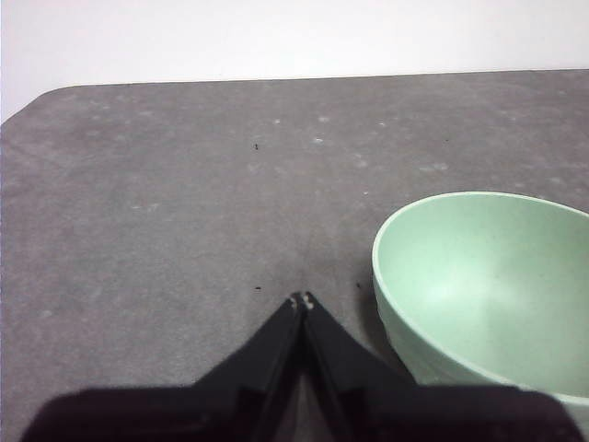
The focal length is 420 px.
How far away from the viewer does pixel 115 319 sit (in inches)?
11.29

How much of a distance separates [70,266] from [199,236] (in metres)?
0.101

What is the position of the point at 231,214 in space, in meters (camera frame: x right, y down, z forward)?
(-0.066, -0.007, 0.394)

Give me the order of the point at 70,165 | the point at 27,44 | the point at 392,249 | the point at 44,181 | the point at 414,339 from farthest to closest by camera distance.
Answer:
the point at 27,44 → the point at 70,165 → the point at 44,181 → the point at 392,249 → the point at 414,339

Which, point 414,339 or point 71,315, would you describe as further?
point 71,315

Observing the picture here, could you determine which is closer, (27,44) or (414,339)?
(414,339)

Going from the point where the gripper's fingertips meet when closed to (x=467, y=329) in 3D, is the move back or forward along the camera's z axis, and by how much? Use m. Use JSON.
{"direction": "forward", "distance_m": 0.144}

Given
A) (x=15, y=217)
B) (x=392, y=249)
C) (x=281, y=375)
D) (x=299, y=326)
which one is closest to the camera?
(x=281, y=375)

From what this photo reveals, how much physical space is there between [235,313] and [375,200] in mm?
189

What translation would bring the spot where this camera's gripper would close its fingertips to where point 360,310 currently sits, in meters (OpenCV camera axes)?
(0.040, 0.033, 0.169)

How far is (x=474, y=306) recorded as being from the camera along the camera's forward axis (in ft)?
0.913

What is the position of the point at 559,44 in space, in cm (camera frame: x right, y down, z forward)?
(46.4, -31.9, 75.5)

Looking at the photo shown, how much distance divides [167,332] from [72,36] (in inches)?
24.11

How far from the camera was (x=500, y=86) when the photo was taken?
70.0 centimetres

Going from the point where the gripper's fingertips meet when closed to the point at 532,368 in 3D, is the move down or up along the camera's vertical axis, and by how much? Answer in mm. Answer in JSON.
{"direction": "down", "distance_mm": 55}

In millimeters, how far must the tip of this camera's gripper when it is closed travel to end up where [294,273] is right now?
202

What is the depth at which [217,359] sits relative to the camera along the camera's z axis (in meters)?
0.260

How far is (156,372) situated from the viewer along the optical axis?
9.95 inches

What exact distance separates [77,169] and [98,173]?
0.029 meters

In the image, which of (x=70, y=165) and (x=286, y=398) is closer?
(x=286, y=398)

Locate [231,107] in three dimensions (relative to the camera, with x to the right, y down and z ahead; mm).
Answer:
(-106, -174, 635)

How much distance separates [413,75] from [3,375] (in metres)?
0.726

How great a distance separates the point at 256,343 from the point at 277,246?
25.7 cm

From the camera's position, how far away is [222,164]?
478 mm

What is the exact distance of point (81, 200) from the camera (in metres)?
0.413

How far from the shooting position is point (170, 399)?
5.5 centimetres

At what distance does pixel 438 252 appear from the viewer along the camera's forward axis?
0.912ft
